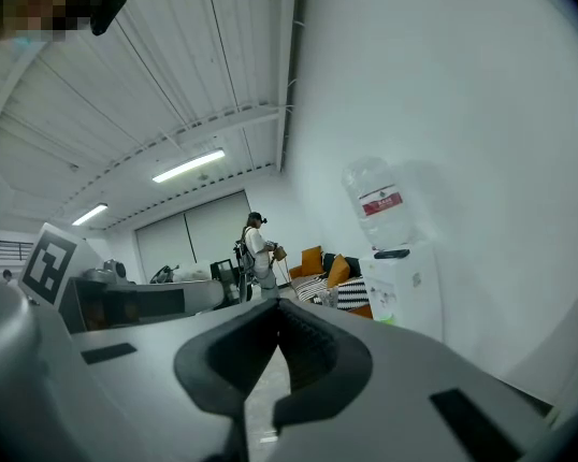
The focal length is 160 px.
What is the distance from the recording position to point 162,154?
1.84 meters

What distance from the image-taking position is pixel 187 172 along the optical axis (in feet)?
9.21

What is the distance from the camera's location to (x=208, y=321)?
67mm

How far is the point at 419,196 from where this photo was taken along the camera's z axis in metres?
0.70

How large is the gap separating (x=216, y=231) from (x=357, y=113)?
3722 mm

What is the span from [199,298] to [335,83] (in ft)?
4.89

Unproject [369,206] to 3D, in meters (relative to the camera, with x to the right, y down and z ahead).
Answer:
(0.392, -0.115, 0.749)

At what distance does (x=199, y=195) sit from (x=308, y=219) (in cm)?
273.9

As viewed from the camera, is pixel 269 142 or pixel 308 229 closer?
pixel 269 142

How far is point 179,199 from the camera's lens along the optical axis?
3573 mm

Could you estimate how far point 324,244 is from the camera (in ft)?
8.55

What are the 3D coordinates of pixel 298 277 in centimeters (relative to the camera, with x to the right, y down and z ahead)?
(16.0, 81.5, 280.0)

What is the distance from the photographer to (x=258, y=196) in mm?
3758

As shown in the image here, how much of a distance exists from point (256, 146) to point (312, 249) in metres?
2.23

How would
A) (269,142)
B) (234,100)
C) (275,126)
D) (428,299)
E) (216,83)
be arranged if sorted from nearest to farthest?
(428,299) < (216,83) < (234,100) < (275,126) < (269,142)

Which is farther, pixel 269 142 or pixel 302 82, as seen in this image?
pixel 269 142

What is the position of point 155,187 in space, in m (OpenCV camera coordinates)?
(-2.815, -0.880, 2.760)

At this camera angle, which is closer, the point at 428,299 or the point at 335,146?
the point at 428,299

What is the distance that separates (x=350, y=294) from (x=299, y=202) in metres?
2.47

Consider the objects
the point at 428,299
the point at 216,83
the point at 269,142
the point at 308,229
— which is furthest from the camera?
the point at 308,229

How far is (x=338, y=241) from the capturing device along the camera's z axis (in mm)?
2012

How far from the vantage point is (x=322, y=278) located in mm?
2290

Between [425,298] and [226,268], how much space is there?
3.45 meters
